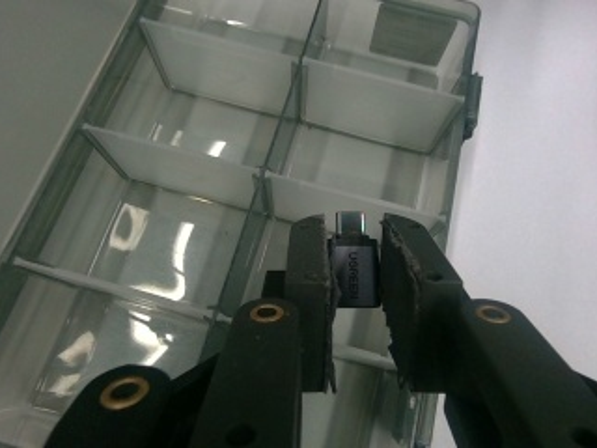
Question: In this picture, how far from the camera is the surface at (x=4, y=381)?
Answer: 15.4 cm

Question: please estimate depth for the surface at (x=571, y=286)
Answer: 17.0 cm

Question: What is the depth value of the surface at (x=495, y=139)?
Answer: 19.1 cm

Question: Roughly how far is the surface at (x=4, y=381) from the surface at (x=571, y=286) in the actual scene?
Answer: 23.1 cm

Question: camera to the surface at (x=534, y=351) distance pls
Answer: 5.9 cm

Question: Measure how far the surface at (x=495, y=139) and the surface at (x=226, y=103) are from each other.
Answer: 13.0 cm

